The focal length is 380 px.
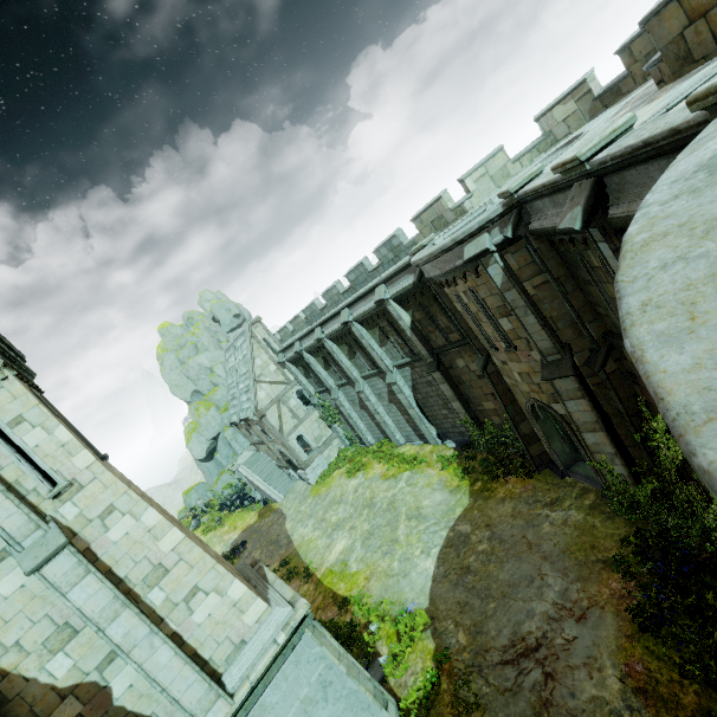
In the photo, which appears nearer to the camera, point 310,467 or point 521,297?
point 521,297

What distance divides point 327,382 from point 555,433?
1693cm

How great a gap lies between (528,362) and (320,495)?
2059cm

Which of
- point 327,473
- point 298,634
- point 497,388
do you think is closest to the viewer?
point 298,634

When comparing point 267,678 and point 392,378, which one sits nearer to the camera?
point 267,678

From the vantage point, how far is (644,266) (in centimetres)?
204

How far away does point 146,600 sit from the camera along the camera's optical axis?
348 inches

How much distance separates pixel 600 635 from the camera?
9969 millimetres

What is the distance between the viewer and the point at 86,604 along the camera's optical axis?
7.97 metres

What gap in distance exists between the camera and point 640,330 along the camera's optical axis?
1.59 meters

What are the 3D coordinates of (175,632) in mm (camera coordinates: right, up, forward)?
(-4417, -6611, 8927)

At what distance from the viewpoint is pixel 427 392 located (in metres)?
21.6

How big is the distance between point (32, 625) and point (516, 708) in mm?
11686

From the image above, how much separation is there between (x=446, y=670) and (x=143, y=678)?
27.4 ft

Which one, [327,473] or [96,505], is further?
[327,473]

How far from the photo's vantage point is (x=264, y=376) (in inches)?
1200

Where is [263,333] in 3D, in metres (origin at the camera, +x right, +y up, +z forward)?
(-7.92, 2.09, 31.22)

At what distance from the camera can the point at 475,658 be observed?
1133 cm

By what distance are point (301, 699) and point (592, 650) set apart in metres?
7.68

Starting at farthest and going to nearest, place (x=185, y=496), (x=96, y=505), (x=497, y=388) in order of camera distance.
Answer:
(x=185, y=496) > (x=497, y=388) > (x=96, y=505)

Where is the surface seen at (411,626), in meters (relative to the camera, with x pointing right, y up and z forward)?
(1.87, -9.60, 13.45)

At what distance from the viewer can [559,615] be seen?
11.0m

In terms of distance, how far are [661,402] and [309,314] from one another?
31100 mm
